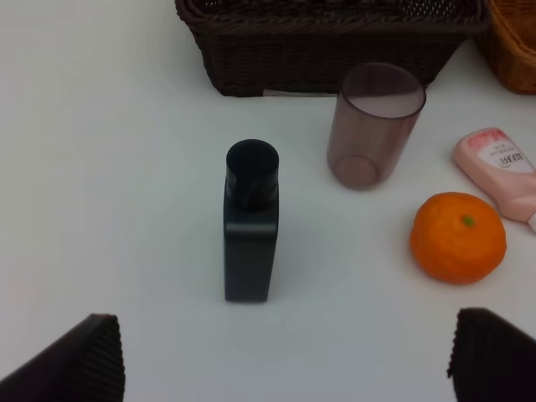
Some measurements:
Trimming the picture from its right side, which would disappear sooner: the mauve cup seen at (373, 126) or the dark pump bottle seen at (251, 226)?
the mauve cup

To stop the dark pump bottle seen at (251, 226) from being pushed sideways into the mauve cup seen at (373, 126), which side of the dark pump bottle seen at (251, 226) should a stopper go on, right or left, as the camera sees it?
right

